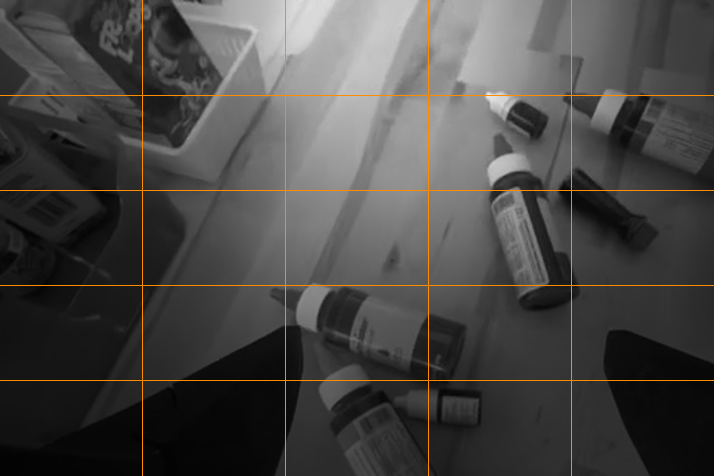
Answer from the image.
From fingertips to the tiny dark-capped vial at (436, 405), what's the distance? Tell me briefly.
Distance is 15.6 centimeters.
